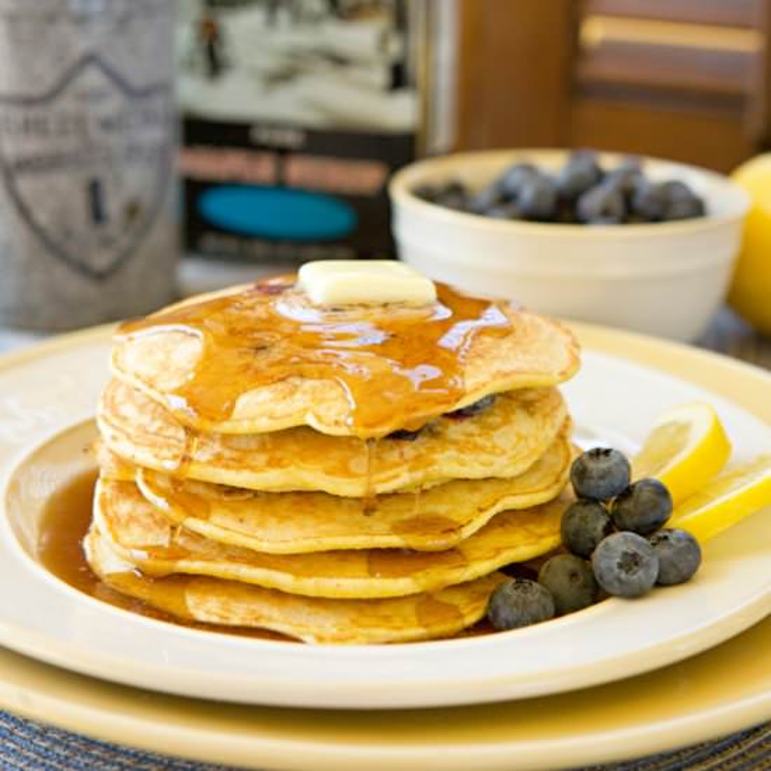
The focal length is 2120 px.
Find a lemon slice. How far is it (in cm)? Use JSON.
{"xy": [683, 450], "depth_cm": 52.8}
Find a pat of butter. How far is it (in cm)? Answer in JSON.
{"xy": [365, 282], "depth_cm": 52.0}
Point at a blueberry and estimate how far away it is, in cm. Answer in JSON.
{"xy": [625, 565], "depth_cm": 47.4}
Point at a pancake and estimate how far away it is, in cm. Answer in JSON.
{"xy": [321, 568], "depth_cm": 48.3}
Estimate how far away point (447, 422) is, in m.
0.501
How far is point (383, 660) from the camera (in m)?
0.443
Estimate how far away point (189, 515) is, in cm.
48.9
